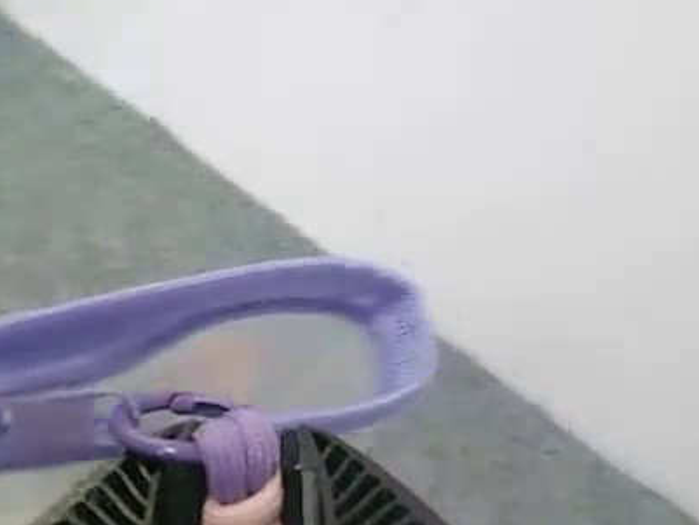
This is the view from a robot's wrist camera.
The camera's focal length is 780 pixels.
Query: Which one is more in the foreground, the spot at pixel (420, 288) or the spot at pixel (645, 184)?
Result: The spot at pixel (645, 184).
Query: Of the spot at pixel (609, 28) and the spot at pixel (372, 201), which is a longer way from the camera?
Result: The spot at pixel (372, 201).
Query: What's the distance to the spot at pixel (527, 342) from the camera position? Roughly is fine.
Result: 497 mm.
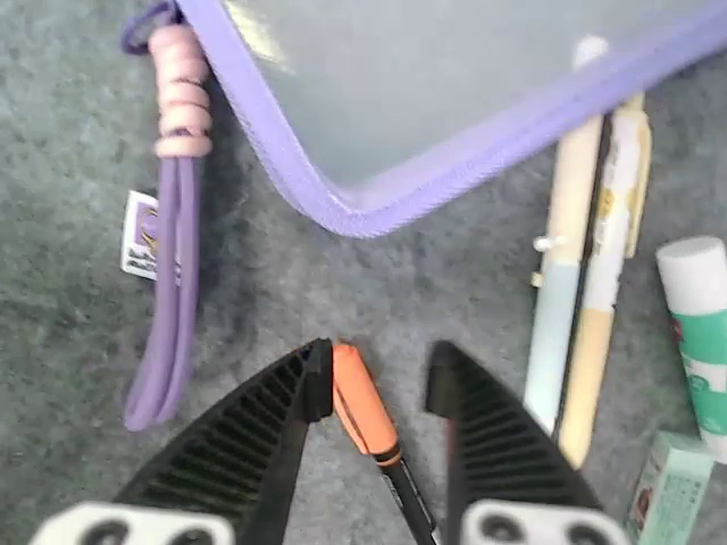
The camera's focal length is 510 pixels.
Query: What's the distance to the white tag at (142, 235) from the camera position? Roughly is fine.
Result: 181 mm.
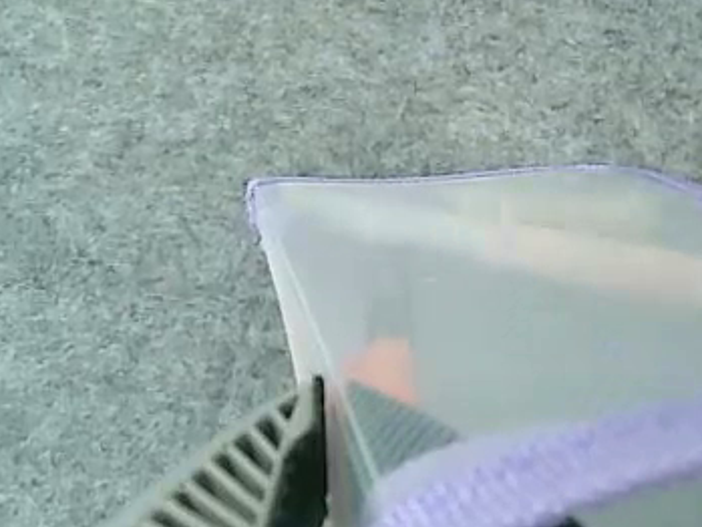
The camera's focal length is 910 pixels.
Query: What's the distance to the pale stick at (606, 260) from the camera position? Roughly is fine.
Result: 264 mm.
